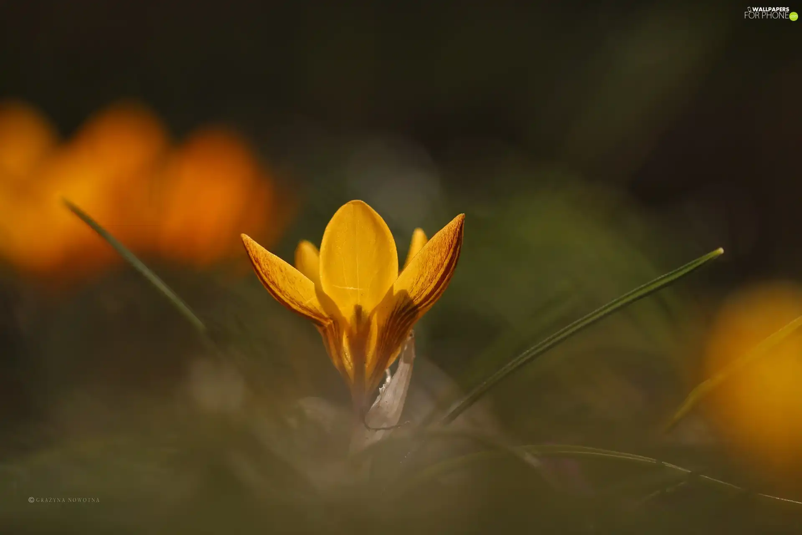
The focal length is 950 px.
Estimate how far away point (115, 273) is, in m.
0.238
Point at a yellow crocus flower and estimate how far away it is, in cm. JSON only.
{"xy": [361, 289], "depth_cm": 15.6}
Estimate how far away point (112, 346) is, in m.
0.209
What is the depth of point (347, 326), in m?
0.162
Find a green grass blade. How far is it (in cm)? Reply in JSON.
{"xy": [576, 329], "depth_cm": 15.6}
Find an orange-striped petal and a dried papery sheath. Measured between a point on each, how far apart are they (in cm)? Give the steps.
Orange-striped petal: pixel (414, 296), depth ≈ 15.5 cm
Dried papery sheath: pixel (387, 403), depth ≈ 16.5 cm
Difference across the image ≈ 1.9 cm
Depth difference = 16.5 - 15.5 = 1.0 cm
Distance = sqrt(difference across the image^2 + depth difference^2) = sqrt(1.9^2 + 1.0^2) = 2.1 cm
